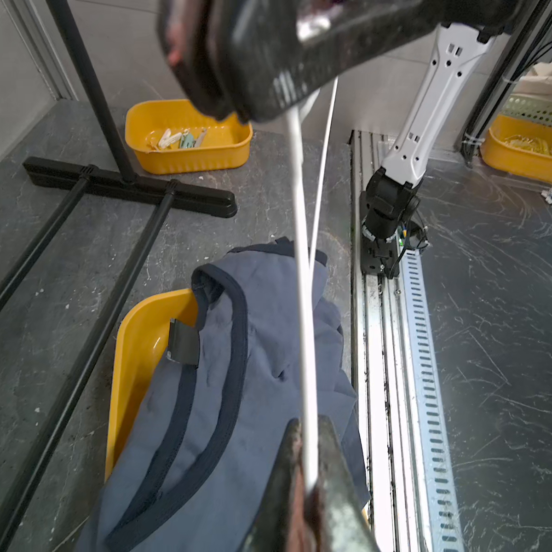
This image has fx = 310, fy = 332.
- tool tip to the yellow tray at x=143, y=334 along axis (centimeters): 27.6
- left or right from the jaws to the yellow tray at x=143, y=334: left
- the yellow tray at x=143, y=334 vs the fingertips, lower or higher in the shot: higher
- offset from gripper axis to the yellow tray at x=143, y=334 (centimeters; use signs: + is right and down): -22.9, 18.5
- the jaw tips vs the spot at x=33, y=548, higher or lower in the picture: higher
